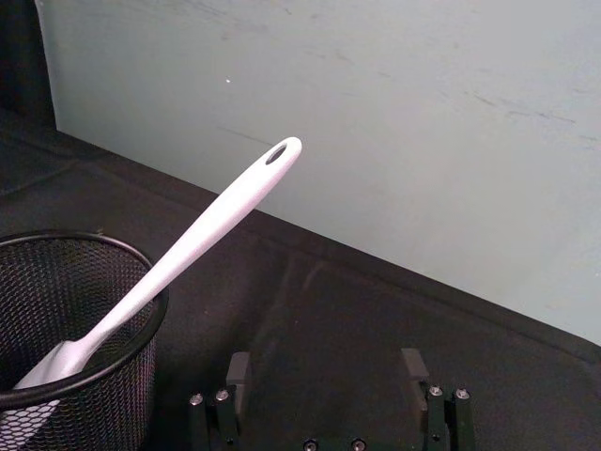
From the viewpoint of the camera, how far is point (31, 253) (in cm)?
17.4

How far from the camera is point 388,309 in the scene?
34.0 cm

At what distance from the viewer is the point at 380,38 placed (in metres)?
0.570

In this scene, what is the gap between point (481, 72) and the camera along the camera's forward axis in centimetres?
55.1

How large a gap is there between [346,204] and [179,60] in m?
0.416

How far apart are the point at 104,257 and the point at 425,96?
55.1 cm

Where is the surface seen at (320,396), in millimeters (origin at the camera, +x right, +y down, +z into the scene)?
(15, 121, 262)

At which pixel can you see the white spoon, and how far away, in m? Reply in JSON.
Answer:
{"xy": [208, 228], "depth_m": 0.146}

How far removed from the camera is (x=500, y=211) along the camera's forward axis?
644 millimetres

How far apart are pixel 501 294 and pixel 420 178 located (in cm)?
29.5

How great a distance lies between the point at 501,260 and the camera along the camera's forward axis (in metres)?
0.687

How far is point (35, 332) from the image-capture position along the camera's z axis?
19.7 cm

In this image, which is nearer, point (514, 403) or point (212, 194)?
point (514, 403)

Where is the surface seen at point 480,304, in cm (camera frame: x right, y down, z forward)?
(18.2, 7.9, 37.0)

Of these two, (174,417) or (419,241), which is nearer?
(174,417)

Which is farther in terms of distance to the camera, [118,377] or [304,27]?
[304,27]

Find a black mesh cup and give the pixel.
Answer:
(89,375)

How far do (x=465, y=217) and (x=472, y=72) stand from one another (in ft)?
0.811

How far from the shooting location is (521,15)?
50.5 cm
